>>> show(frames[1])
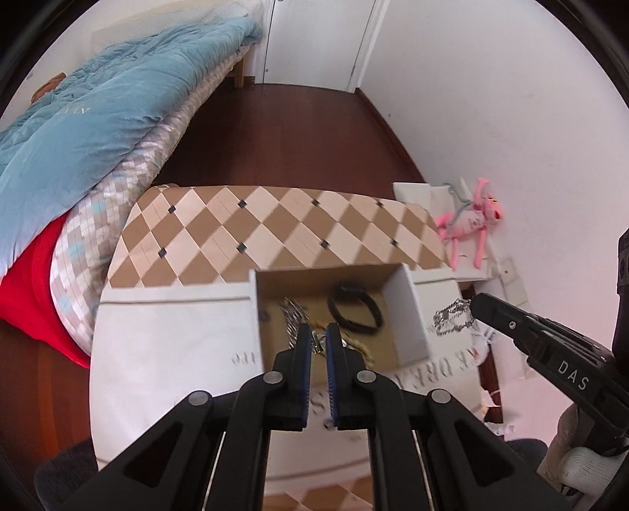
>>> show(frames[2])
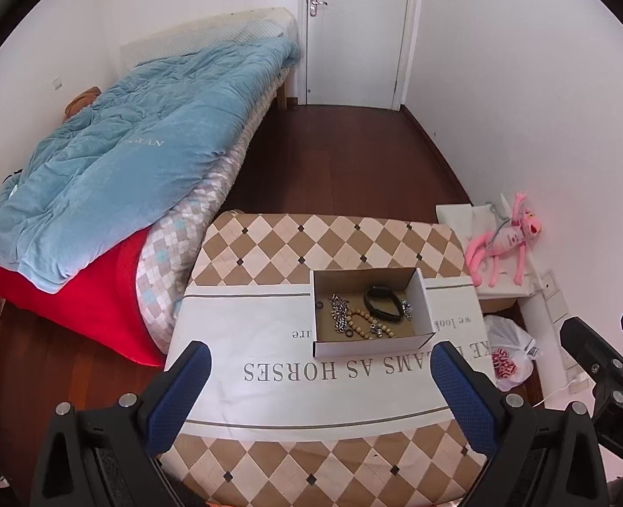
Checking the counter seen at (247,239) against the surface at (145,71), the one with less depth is the counter seen at (247,239).
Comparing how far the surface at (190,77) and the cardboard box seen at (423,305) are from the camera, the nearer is the cardboard box seen at (423,305).
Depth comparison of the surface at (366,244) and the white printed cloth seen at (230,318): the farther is the surface at (366,244).
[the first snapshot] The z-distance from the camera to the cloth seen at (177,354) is 9.5 inches.
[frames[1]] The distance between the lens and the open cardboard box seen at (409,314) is 10.6 inches.
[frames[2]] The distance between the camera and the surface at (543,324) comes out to 26.5 inches.
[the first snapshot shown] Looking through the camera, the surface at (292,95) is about 62.7 inches away.
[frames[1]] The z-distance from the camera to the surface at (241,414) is 2.3 inches.
